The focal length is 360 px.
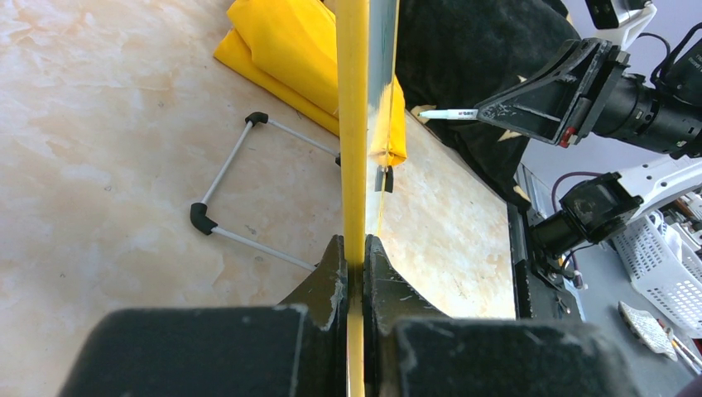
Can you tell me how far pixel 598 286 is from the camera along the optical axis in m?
0.672

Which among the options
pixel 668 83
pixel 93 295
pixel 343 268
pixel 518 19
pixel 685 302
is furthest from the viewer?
pixel 685 302

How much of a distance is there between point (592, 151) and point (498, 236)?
0.447 metres

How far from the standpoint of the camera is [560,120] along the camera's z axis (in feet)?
1.126

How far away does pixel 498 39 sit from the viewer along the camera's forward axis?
0.566 meters

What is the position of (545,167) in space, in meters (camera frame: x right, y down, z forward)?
(0.459, -0.075, 0.864)

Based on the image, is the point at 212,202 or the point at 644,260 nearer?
the point at 212,202

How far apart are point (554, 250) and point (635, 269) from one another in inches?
16.72

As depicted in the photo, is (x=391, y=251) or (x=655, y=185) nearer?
(x=391, y=251)

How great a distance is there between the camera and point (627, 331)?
2.053ft

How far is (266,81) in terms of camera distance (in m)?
0.401

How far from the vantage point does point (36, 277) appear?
18.4 cm

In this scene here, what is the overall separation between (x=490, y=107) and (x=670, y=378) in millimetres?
626

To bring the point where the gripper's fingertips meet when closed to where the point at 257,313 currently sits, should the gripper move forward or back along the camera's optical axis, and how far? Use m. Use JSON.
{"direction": "back", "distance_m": 0.116}

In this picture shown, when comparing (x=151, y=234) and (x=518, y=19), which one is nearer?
(x=151, y=234)

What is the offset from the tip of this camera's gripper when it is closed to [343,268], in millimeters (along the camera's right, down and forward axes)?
(-4, 1, -43)

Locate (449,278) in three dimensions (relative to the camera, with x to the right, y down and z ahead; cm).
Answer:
(10.5, 9.0, 40.3)

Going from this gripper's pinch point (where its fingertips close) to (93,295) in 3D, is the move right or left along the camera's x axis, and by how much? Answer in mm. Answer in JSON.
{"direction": "left", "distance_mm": 145}

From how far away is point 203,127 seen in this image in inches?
12.49

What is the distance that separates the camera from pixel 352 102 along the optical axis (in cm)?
7.9

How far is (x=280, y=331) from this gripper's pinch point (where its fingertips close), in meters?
0.117

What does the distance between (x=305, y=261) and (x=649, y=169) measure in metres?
0.524

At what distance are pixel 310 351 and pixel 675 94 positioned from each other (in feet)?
1.427

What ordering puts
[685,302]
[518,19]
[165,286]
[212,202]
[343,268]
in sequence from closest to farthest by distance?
[343,268]
[165,286]
[212,202]
[518,19]
[685,302]

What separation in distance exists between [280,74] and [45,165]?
23.6 centimetres

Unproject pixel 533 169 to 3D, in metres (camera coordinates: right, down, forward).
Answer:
(0.434, -0.070, 0.876)

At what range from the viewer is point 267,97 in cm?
40.2
